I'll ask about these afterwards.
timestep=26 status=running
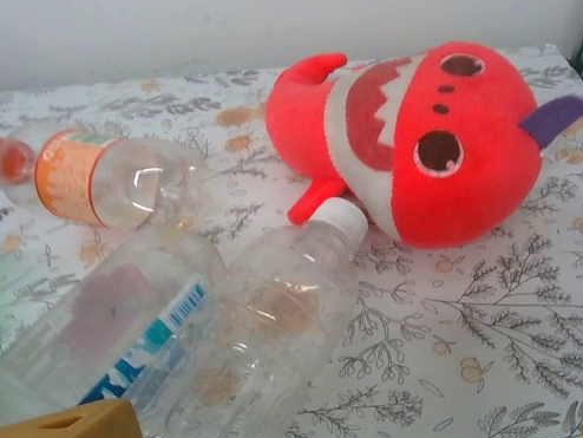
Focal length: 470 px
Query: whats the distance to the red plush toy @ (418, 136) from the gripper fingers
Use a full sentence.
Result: From the fingertips, the distance to the red plush toy @ (418, 136) comes to 0.167 m.
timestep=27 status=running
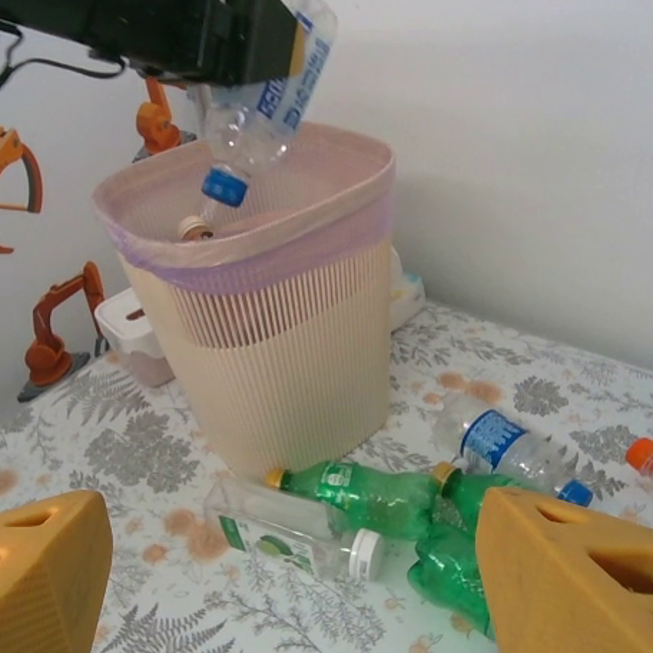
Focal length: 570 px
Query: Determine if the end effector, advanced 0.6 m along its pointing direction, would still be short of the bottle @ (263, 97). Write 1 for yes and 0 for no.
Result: 0
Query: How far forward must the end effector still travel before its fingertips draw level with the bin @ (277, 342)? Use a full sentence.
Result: The axial distance from the jaws to the bin @ (277, 342) is 0.344 m.
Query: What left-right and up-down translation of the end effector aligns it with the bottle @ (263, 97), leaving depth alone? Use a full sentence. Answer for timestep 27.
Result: Lining up the fingers on the bottle @ (263, 97) means moving them 0.019 m left and 0.035 m up.
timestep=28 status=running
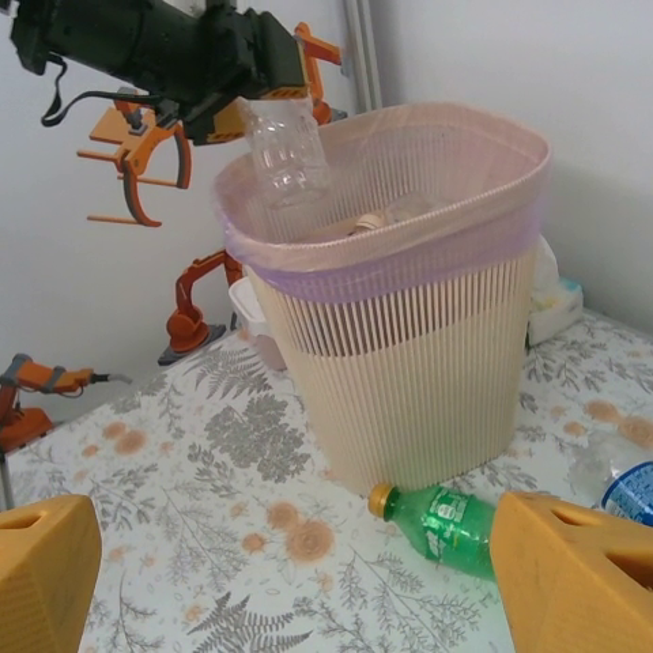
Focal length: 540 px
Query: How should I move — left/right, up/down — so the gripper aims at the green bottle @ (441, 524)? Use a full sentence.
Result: For a straight-on approach to the green bottle @ (441, 524), shift the end effector 0.120 m right and 0.263 m down.
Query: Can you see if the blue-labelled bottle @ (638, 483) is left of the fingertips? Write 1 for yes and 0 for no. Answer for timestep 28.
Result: 0
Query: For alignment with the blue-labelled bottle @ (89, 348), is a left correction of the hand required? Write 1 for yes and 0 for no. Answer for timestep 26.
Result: 1
